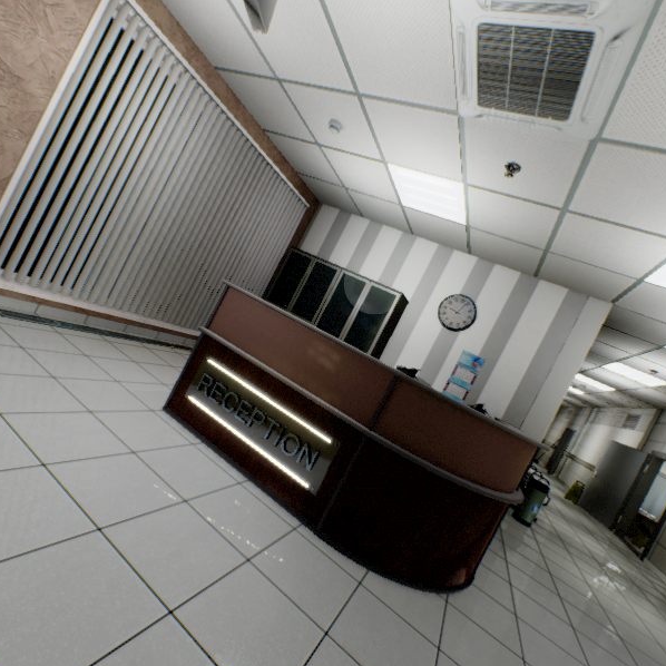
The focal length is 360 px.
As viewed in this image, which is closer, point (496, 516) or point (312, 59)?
point (496, 516)

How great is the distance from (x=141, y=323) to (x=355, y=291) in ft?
10.1

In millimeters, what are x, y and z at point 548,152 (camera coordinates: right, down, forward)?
(1720, -1441, 2817)

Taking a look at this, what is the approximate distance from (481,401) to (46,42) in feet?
19.9

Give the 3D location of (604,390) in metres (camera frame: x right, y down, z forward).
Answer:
(7.92, 1.67, 10.19)

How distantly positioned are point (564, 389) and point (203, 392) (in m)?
4.62

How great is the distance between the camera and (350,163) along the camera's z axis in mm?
4692

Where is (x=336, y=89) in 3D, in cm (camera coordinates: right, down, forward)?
(4, -232, 343)

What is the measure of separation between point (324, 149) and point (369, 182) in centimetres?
73

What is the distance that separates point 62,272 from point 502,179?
4.48 metres

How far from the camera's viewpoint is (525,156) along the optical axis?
9.81ft

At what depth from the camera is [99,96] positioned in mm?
3321

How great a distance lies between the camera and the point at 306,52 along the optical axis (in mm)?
3146

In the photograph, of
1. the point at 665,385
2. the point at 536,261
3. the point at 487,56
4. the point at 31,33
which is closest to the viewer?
the point at 487,56

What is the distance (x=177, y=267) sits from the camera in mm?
4759

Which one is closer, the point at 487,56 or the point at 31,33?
the point at 487,56

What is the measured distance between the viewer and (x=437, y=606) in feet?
7.24

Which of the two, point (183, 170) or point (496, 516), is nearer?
point (496, 516)

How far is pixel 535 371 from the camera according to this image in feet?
16.4

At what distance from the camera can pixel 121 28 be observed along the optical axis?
3497mm

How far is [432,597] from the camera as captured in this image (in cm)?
228

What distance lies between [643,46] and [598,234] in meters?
2.01

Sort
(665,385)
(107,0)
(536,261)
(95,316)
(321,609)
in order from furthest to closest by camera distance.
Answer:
(665,385)
(536,261)
(95,316)
(107,0)
(321,609)
